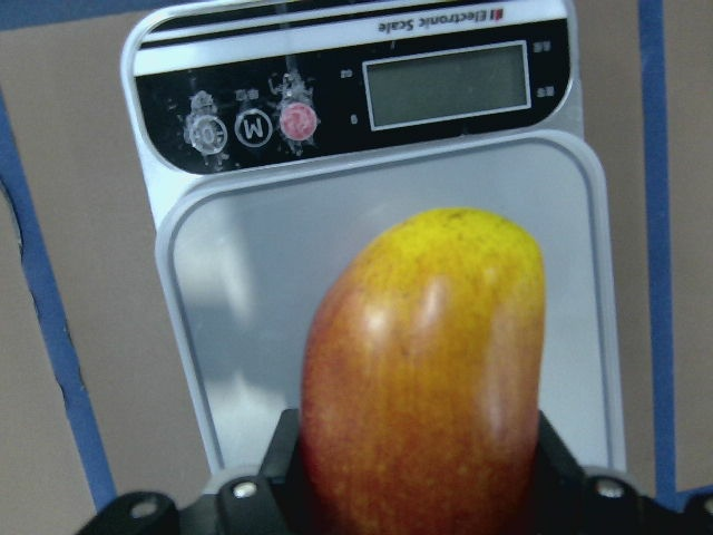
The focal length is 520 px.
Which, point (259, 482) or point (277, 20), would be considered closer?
point (259, 482)

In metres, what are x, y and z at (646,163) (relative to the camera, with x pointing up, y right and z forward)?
(0.043, 0.119, 0.220)

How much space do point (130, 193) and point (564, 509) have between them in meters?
0.18

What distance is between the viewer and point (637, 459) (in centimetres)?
25.4

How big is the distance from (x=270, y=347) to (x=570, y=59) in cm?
15.5

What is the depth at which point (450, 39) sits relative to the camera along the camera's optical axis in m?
0.18

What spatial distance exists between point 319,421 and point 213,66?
12.2 centimetres

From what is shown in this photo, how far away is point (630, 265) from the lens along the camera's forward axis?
23.1cm

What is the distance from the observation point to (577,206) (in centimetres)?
20.4

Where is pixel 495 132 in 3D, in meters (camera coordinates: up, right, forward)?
(0.049, 0.047, 0.190)

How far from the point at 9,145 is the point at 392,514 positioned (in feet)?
0.61

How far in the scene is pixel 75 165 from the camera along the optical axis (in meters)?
0.19

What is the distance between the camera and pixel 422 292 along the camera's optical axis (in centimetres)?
11.6

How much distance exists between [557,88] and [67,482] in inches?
10.06

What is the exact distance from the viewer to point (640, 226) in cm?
22.8

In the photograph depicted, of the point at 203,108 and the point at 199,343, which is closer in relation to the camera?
the point at 203,108

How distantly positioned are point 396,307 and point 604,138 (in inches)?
5.91

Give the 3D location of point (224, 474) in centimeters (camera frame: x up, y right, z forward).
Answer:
(-4.6, -3.1, 11.5)

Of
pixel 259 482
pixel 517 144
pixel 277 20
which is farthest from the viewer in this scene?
pixel 517 144

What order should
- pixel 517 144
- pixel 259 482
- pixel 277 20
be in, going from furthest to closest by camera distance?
pixel 517 144
pixel 277 20
pixel 259 482

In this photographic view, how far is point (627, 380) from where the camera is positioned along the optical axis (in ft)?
0.80

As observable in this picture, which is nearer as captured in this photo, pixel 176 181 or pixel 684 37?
pixel 176 181

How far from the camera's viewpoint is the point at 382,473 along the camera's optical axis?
0.12m
